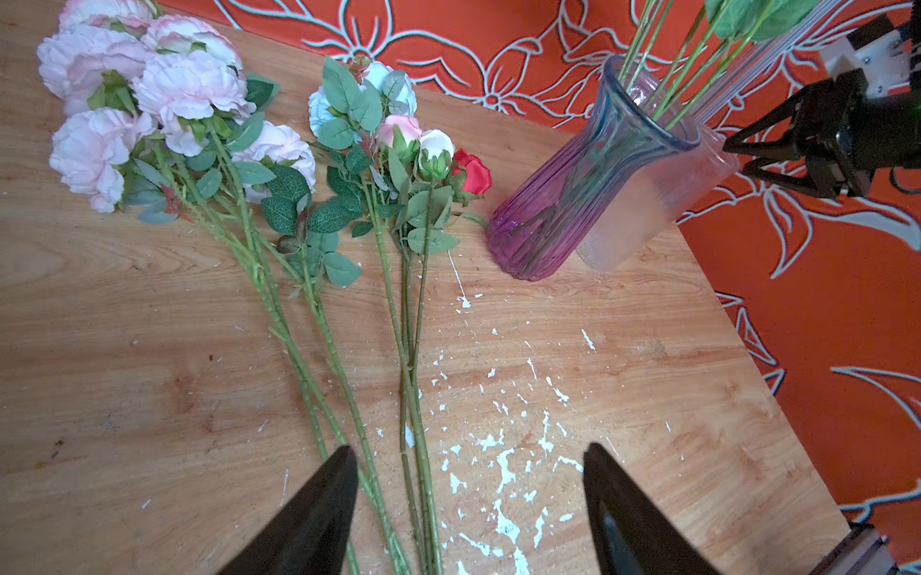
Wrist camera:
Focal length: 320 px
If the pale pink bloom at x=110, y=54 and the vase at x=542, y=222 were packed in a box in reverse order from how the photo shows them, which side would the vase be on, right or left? left
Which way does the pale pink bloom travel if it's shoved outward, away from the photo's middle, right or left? left
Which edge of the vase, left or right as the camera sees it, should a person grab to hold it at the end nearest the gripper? left
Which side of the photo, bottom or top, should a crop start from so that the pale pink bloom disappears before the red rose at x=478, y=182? top
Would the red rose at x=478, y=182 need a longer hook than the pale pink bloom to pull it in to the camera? yes
